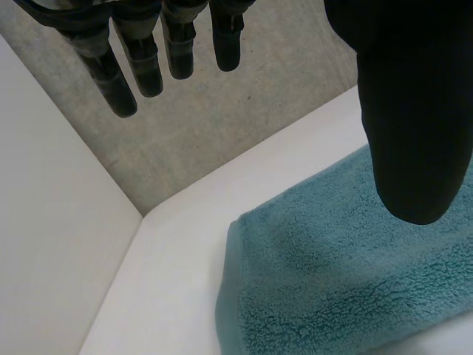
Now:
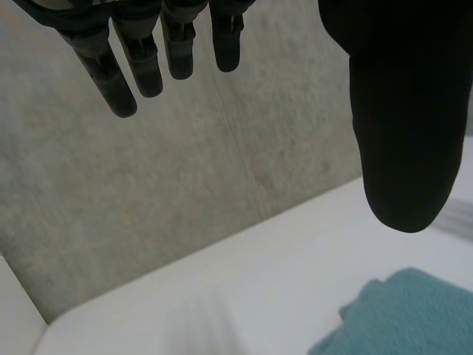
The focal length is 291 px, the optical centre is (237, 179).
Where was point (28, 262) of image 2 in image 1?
[115, 159]
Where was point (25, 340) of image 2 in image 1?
[126, 223]
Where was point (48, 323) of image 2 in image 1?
[143, 216]
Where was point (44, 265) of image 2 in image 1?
[129, 161]
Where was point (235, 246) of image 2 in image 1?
[318, 117]
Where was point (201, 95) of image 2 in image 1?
out of view
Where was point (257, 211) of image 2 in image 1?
[339, 81]
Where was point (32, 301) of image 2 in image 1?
[126, 196]
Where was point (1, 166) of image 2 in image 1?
[72, 62]
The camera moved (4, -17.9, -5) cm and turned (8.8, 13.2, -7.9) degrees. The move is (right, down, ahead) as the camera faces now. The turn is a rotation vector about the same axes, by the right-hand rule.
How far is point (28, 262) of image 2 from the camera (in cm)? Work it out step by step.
Same point in image 1: (115, 159)
Lens distortion: small
With the camera's turn undone = (115, 159) rotated by (-8.8, -13.2, 7.9) degrees = (28, 180)
Shift in y = 180 - 262 = -82 px
Pixels from centre = 180 - 179 = 1 px
Depth = (focal length * move down - pixels from centre * move ahead) / shift = (291 * (-17.9) - 1 * (-5)) / (-82) = (-5208.9 - (-5)) / (-82) = -5203.9 / (-82) = 63.5 cm
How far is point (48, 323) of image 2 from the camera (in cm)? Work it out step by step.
Same point in image 1: (143, 216)
Lens distortion: small
With the camera's turn undone = (143, 216) rotated by (-8.8, -13.2, 7.9) degrees = (49, 249)
Shift in y = 249 - 323 = -74 px
Pixels from centre = 249 - 179 = 70 px
Depth = (focal length * move down - pixels from centre * move ahead) / shift = (291 * (-17.9) - 70 * (-5)) / (-74) = (-5208.9 - (-350)) / (-74) = -4858.9 / (-74) = 65.7 cm
